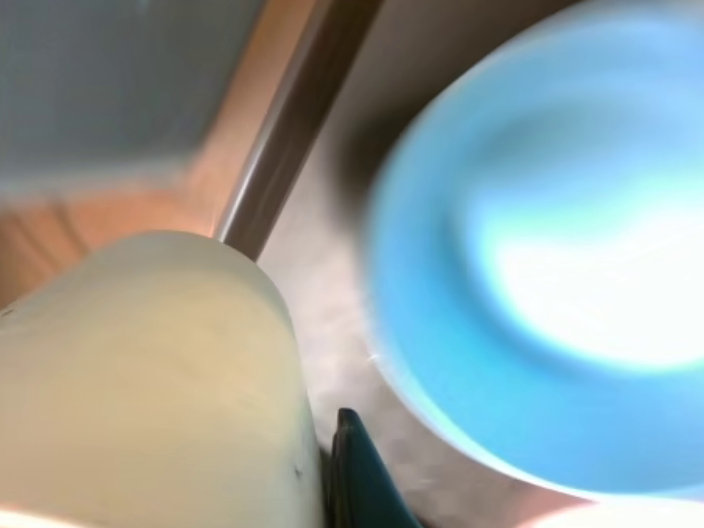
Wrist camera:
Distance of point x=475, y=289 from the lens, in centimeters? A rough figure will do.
Approx. 16 cm
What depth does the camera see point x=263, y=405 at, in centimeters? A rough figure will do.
Approx. 8 cm
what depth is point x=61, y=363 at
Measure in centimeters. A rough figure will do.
Approx. 7 cm
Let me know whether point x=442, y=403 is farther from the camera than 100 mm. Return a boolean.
True
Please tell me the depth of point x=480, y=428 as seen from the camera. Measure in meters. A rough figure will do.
Approx. 0.14 m
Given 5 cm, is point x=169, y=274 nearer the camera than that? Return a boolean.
False
